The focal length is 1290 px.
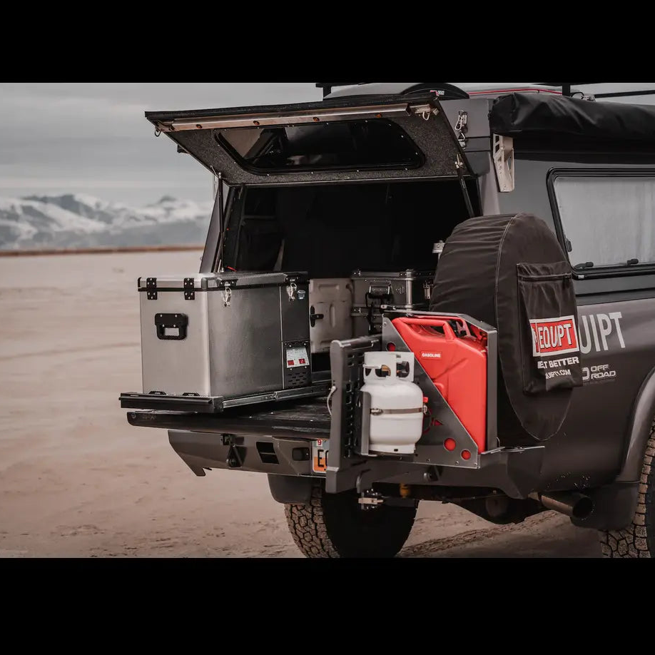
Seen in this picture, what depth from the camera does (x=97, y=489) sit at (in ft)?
27.1

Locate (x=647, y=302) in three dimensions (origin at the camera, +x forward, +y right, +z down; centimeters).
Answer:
(587, 146, -12)

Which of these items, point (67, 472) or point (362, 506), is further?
point (67, 472)

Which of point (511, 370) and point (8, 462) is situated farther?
point (8, 462)

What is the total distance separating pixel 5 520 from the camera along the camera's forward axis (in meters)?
7.48

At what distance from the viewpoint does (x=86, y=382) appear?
13234mm

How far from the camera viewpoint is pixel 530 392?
15.7 feet

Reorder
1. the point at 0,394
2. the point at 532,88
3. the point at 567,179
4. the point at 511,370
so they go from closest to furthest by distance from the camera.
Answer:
the point at 511,370 → the point at 567,179 → the point at 532,88 → the point at 0,394

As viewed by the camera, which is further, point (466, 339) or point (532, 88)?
point (532, 88)

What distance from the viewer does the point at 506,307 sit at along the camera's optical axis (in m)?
4.75

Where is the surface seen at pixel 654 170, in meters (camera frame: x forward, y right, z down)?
(6.15, 1.56, -0.75)

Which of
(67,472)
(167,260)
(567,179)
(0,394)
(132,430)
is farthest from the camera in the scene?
(167,260)

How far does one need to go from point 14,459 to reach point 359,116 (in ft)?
16.1

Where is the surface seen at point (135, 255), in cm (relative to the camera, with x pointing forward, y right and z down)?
(4210, -627, -235)

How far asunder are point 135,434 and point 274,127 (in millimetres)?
4661

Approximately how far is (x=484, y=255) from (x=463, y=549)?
2.62 meters

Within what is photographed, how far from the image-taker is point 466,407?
471cm

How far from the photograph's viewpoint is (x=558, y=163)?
563 centimetres

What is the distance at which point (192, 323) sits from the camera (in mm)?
5562

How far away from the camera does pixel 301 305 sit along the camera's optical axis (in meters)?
6.05

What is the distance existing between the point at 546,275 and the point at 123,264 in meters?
31.9

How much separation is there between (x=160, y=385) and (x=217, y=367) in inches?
11.4

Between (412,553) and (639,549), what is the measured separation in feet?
5.07
